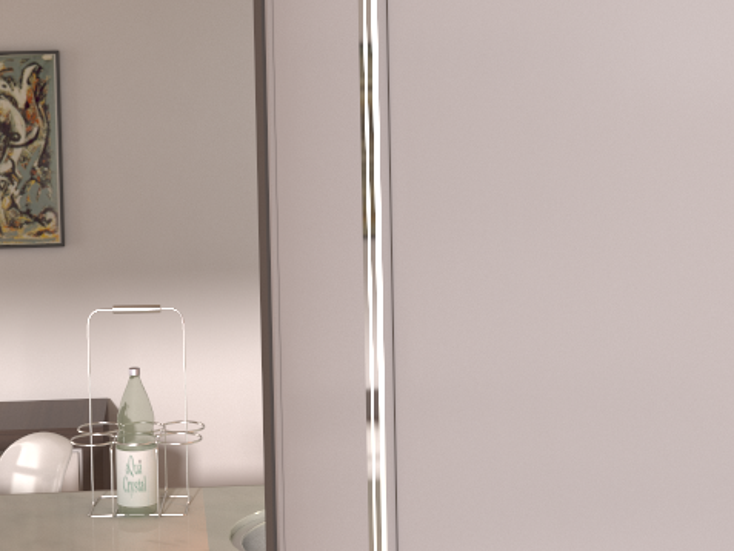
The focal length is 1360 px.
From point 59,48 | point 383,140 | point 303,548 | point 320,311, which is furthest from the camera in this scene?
point 59,48

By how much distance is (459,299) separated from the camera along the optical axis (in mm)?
467

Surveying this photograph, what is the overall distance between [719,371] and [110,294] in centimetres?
542

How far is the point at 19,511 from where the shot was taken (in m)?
3.02

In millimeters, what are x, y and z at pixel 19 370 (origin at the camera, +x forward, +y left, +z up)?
(5540, 1425, -392)

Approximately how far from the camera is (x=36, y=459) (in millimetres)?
3952

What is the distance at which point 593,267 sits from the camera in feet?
1.06

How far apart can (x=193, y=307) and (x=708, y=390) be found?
541cm

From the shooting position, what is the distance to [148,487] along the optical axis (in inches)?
117

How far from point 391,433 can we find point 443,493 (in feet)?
0.34

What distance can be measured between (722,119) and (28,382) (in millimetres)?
5523

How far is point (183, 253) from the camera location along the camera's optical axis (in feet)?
18.3

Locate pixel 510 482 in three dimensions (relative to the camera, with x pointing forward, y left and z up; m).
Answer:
(0.41, -0.04, -0.06)

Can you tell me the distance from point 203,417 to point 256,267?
66cm

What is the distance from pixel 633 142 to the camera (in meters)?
0.29

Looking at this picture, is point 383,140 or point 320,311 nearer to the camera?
point 383,140

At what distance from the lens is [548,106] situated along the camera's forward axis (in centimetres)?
35

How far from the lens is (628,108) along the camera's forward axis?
11.5 inches

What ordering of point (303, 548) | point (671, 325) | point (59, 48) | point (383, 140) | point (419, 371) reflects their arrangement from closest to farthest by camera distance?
point (671, 325)
point (419, 371)
point (383, 140)
point (303, 548)
point (59, 48)

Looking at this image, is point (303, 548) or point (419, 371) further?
point (303, 548)

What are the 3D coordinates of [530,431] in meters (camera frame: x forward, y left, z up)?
(0.38, -0.04, -0.04)

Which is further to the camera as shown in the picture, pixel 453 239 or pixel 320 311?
pixel 320 311
